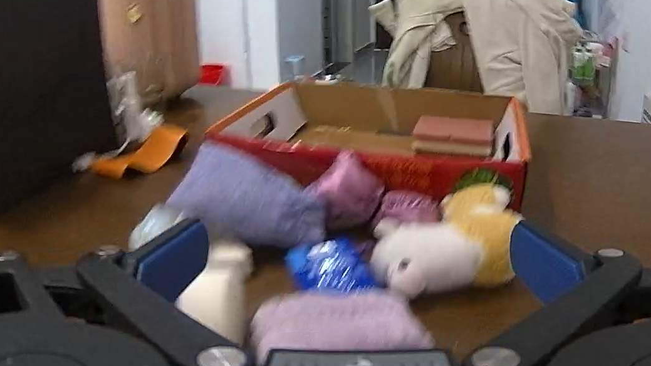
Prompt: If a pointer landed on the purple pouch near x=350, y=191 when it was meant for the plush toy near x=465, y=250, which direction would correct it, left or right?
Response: Right.

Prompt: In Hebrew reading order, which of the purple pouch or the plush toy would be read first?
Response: The plush toy.

